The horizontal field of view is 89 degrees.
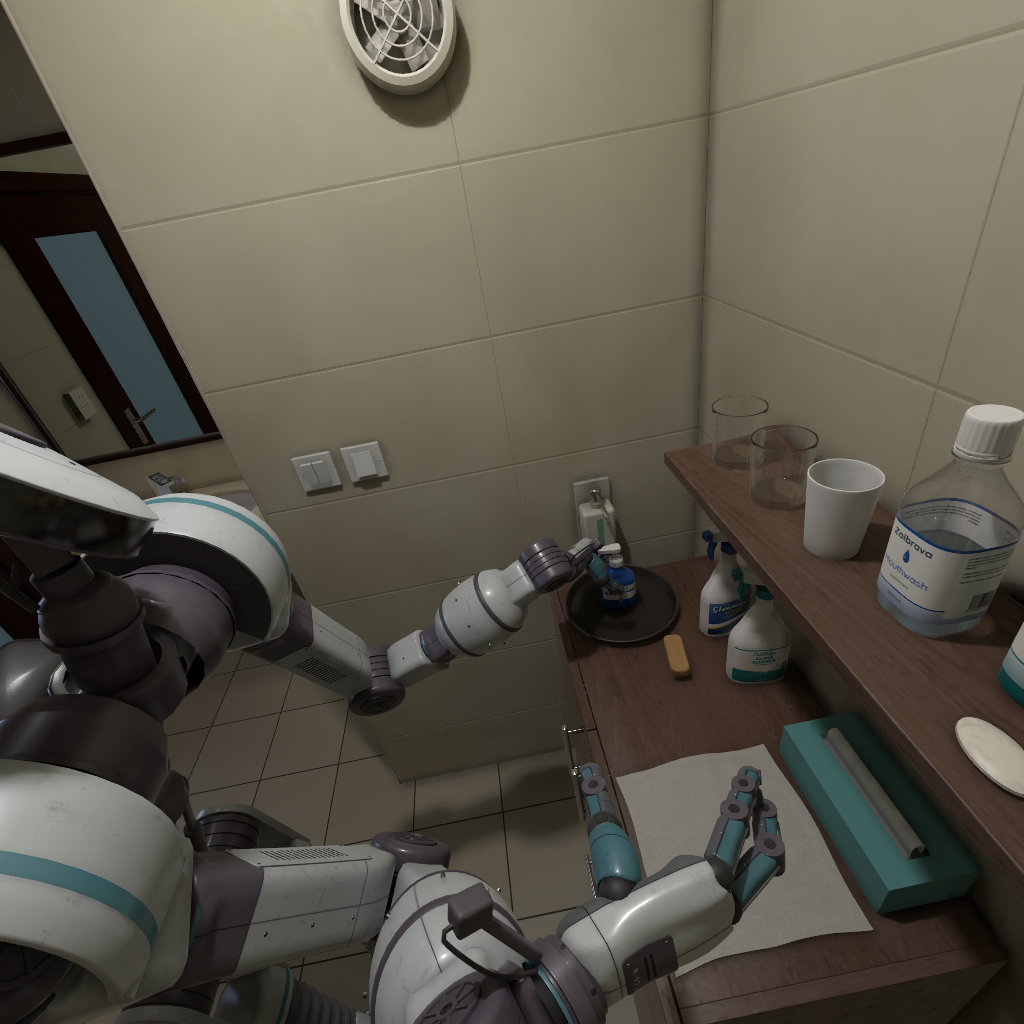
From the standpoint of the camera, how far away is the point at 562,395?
1.148 m

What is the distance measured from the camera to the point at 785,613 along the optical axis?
99.5 centimetres

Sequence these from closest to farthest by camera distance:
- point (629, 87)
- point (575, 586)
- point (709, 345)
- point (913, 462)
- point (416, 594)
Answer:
point (913, 462) → point (629, 87) → point (709, 345) → point (575, 586) → point (416, 594)

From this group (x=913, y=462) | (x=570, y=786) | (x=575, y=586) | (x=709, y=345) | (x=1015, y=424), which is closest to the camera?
(x=1015, y=424)

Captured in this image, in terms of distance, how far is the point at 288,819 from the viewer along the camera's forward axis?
5.895 feet

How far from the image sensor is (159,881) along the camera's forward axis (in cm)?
39.3

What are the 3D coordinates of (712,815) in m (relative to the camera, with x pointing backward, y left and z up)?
(-0.802, -0.311, -0.471)

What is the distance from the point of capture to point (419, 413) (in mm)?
1131

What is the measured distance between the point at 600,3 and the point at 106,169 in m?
0.842

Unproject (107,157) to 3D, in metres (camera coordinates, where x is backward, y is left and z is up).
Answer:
(-0.843, 0.660, 0.578)

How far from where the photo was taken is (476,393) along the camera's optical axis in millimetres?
1122

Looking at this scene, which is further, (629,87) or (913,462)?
(629,87)

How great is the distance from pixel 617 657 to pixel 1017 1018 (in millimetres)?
680

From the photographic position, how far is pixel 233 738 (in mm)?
2122

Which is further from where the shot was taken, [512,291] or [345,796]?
[345,796]

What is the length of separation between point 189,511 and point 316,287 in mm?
550

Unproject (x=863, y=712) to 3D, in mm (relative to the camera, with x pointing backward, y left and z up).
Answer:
(-813, -553, -316)

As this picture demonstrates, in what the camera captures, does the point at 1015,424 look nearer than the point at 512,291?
Yes

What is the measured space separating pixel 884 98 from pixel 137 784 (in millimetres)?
998

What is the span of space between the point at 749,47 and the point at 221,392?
108.5 cm

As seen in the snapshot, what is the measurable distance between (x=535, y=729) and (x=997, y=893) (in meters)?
1.282

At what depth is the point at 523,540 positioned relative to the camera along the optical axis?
134.3cm

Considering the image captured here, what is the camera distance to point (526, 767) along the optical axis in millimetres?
1814
